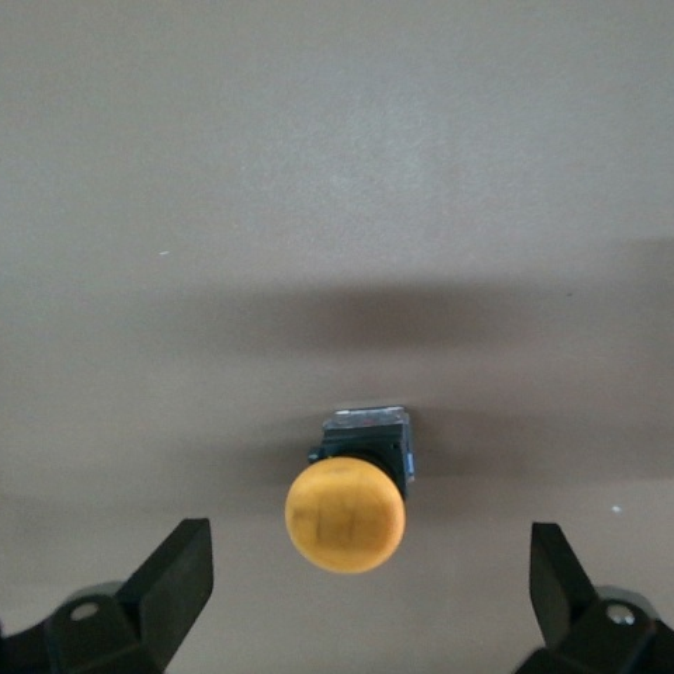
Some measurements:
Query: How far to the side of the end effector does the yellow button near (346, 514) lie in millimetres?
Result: 10 left
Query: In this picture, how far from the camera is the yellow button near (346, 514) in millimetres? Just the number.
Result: 168
